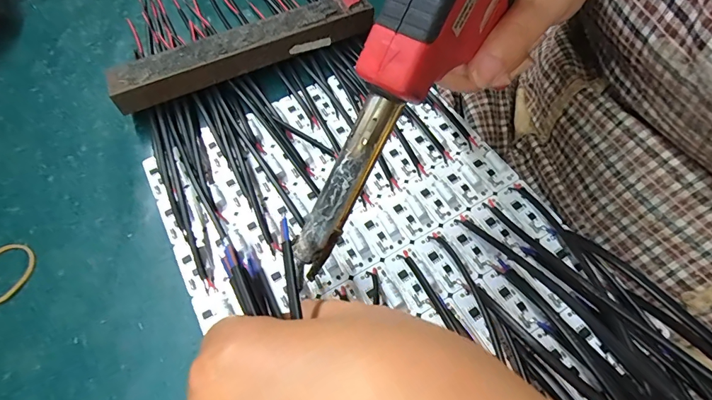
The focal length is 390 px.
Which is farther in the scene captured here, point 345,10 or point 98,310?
point 345,10

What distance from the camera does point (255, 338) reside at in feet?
0.358

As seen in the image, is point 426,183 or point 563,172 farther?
point 563,172

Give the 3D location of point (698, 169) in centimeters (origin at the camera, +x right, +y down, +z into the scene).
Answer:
(19.7, -1.8, 22.6)

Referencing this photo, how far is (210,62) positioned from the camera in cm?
26.6

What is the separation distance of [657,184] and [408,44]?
0.194m

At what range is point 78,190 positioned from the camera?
0.254 m

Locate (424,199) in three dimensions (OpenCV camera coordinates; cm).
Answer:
(4.1, -0.1, 23.5)

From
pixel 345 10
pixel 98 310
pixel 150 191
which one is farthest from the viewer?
pixel 345 10

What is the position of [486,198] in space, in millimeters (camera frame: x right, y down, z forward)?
(77, -1, 233)

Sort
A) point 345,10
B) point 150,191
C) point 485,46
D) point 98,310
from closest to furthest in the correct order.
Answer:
point 485,46, point 98,310, point 150,191, point 345,10

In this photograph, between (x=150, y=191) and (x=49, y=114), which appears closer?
(x=150, y=191)

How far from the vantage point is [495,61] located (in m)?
0.189

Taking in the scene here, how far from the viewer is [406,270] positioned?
8.47 inches

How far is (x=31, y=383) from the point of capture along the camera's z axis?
0.199 m

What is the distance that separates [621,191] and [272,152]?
0.228m

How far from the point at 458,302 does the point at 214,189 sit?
0.155 m

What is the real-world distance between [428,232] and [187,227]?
5.52 inches

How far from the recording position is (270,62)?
284 millimetres

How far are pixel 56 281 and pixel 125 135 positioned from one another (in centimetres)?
10.5

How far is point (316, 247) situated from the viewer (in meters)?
0.183

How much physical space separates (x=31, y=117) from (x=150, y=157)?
109 mm

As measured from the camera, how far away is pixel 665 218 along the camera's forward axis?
24.0 centimetres
